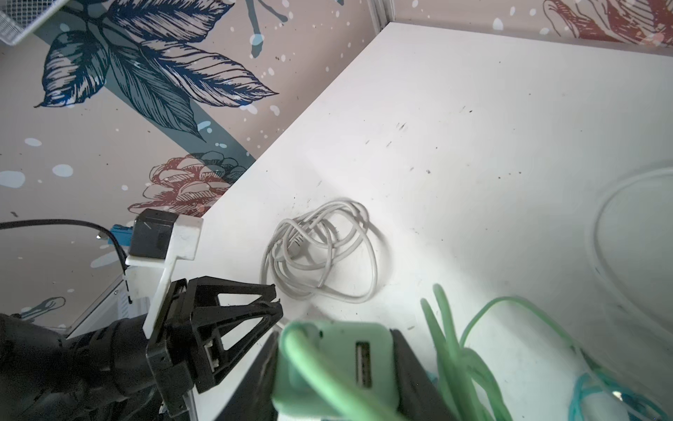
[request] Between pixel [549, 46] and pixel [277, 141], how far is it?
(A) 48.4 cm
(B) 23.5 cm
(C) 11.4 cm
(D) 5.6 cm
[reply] (A) 48.4 cm
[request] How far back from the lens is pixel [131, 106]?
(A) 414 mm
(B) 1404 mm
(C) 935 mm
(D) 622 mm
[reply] (A) 414 mm
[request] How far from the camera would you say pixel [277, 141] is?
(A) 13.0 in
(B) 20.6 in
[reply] (B) 20.6 in
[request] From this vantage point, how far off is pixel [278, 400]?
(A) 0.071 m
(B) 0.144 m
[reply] (A) 0.071 m
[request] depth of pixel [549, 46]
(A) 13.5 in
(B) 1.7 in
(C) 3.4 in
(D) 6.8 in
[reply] (A) 13.5 in
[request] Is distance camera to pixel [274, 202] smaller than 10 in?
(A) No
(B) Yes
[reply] (A) No
